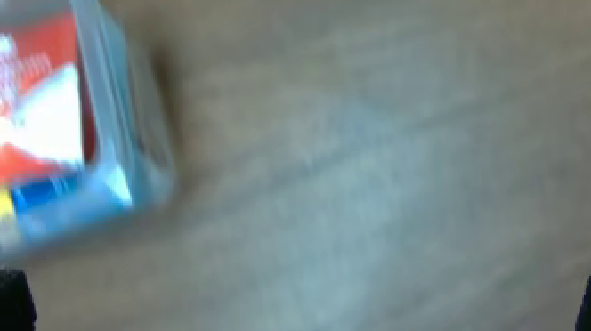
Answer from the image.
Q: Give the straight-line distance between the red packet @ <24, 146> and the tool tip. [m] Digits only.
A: 0.251
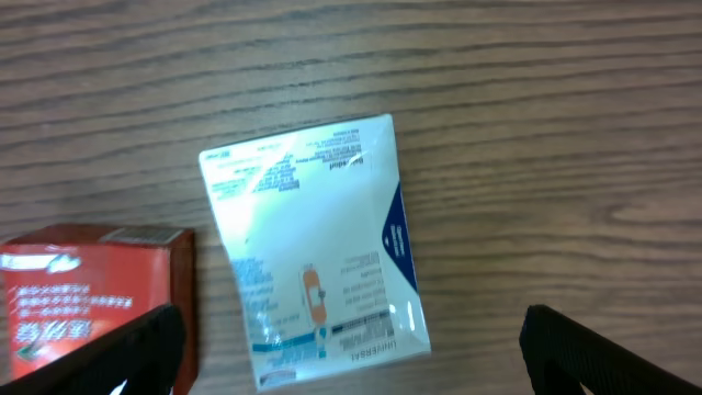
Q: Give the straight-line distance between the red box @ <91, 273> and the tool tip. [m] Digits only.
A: 0.127
